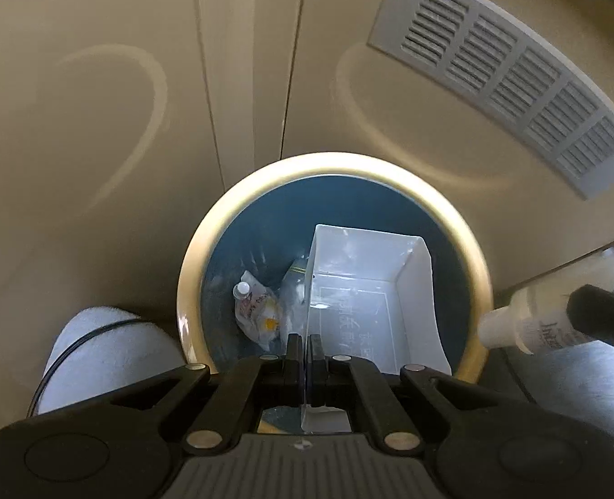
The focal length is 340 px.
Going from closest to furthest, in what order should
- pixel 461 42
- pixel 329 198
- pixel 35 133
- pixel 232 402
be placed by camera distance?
1. pixel 232 402
2. pixel 35 133
3. pixel 461 42
4. pixel 329 198

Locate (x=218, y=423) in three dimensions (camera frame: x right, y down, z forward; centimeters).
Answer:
(-2.0, 3.8, 6.5)

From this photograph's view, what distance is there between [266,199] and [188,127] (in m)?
0.104

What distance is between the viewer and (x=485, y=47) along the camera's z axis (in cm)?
17.9

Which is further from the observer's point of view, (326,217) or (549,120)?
(326,217)

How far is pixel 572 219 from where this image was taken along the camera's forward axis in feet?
0.837

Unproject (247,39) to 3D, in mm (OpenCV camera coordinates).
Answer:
(-56, -197, 266)

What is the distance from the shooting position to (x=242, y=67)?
0.294 metres

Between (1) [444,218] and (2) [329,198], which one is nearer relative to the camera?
(1) [444,218]

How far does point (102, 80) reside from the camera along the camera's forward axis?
15.0cm

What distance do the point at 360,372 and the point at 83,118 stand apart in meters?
0.194

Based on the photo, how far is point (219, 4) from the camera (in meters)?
0.200

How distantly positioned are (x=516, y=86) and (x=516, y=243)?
0.206m

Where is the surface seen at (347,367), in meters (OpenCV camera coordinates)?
(0.013, 0.037, 0.100)

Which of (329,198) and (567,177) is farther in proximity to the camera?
(329,198)

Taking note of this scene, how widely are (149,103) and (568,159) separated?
330mm

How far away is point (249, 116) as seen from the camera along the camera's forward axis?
14.69 inches

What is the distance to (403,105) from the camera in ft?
0.879

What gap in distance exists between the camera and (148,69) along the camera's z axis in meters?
0.182

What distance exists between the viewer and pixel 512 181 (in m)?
0.270

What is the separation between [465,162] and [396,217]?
0.340 feet

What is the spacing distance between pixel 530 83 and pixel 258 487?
0.886 feet

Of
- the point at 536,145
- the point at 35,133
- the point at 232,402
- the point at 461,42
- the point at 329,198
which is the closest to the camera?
the point at 232,402
